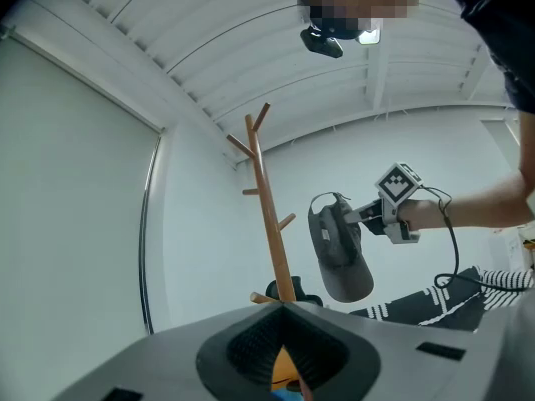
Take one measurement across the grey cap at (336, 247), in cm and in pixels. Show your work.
Actual size ≈ 12.3 cm
Edge pixels: (316, 253), (360, 242)
Size in the image = sqrt((360 - 316)^2 + (253 - 242)^2) = 45 px
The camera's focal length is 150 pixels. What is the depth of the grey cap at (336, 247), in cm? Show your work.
Depth = focal length * actual size / size in the image = 150 * 12.3 / 45 = 41.0 cm
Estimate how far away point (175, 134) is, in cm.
101.9
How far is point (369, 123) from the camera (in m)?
1.610
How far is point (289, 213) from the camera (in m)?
1.705
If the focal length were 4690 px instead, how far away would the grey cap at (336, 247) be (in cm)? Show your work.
Depth = focal length * actual size / size in the image = 4690 * 12.3 / 45 = 1281.9 cm
